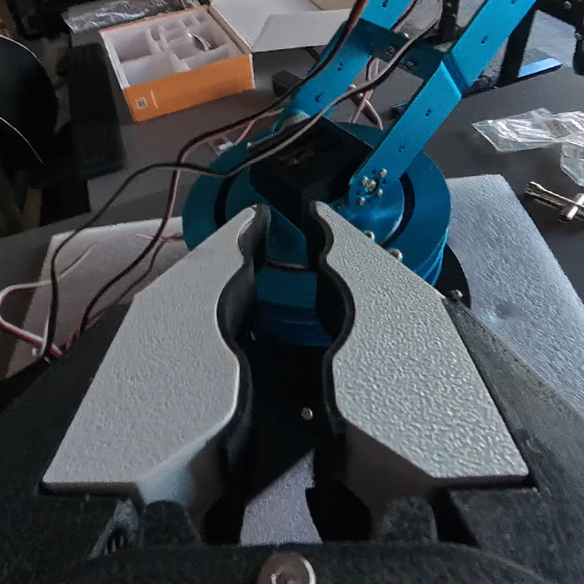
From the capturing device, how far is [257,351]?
0.822 feet

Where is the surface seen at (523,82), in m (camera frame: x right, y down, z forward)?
(0.197, -0.181, 0.391)

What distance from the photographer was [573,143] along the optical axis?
0.329m

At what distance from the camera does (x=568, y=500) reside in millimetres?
64

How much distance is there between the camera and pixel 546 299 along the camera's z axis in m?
0.261

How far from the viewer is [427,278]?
20.1cm

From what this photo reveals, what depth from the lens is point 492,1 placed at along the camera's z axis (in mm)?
162

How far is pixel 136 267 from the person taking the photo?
0.302m

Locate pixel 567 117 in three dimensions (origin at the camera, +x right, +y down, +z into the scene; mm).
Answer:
(207, -133, 347)

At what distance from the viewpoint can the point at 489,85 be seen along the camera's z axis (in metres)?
2.166

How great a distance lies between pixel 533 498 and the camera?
0.065 metres

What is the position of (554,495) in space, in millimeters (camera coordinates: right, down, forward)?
(34, 26, 65)
